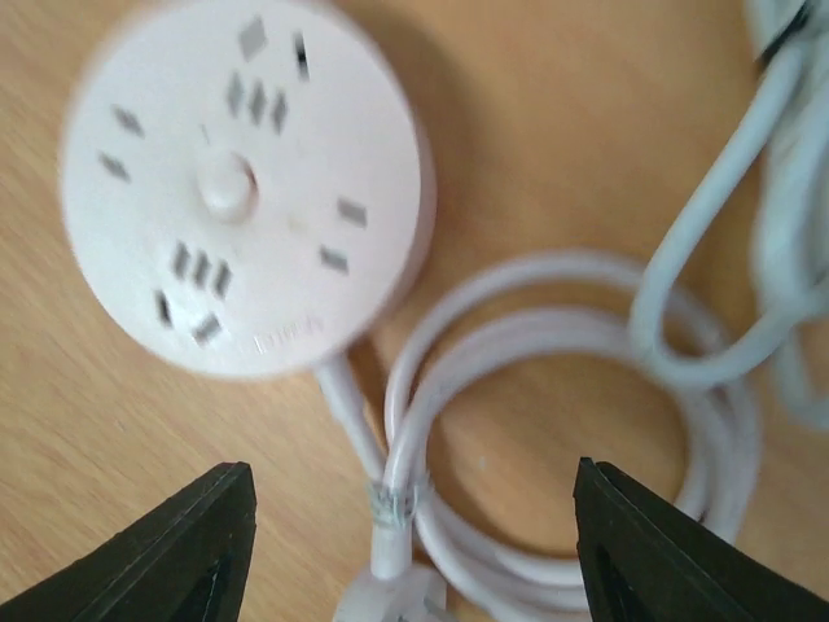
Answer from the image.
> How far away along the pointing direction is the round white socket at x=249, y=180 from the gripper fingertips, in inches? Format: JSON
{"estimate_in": 2.4}
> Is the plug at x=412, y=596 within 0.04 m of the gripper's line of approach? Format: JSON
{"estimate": false}
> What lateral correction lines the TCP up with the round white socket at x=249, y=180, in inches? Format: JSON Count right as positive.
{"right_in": -1.7}
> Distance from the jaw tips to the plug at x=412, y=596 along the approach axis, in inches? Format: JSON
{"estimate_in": 0.8}
